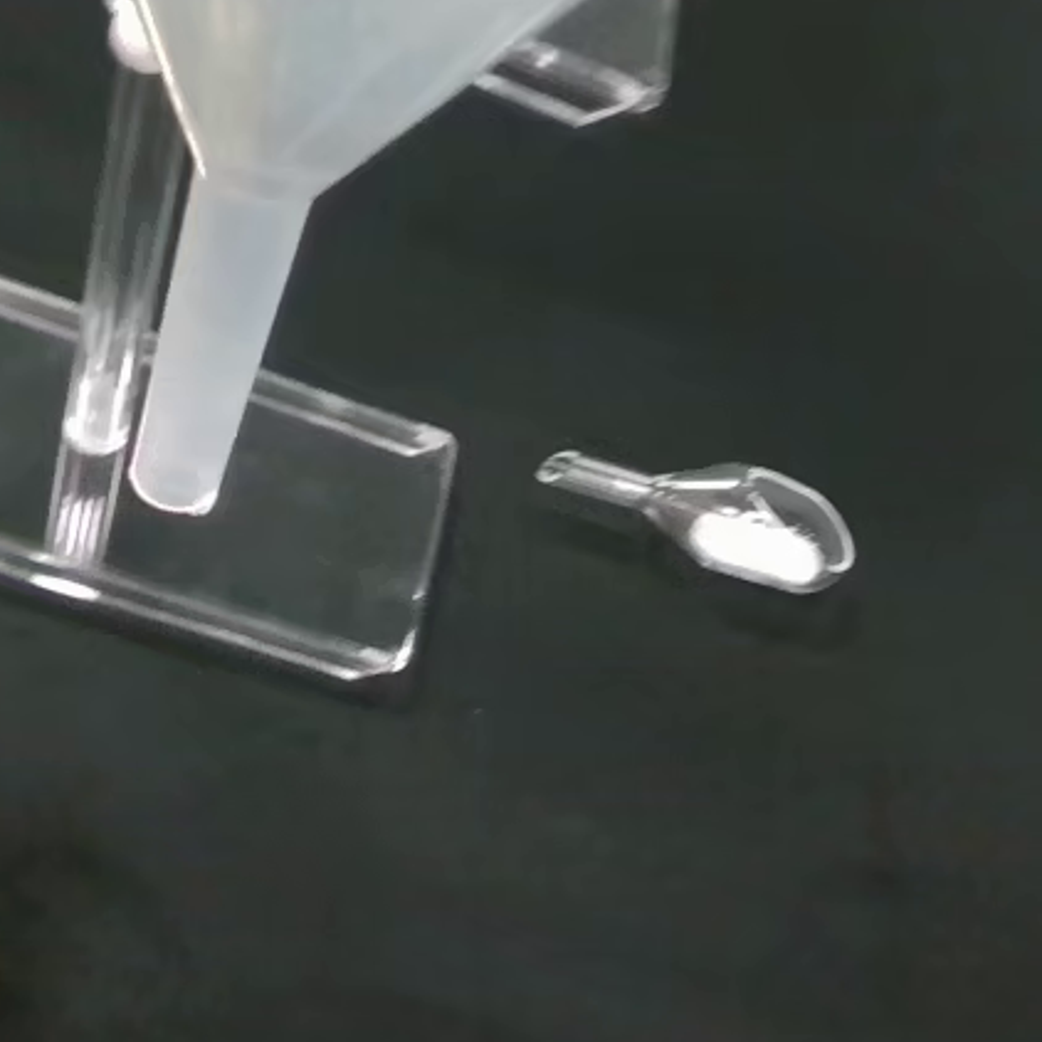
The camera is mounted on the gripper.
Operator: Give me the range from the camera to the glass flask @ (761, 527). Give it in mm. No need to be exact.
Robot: The glass flask @ (761, 527) sits about 484 millimetres away.
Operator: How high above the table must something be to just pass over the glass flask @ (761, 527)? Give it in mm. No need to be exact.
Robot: It reaches 26 millimetres.
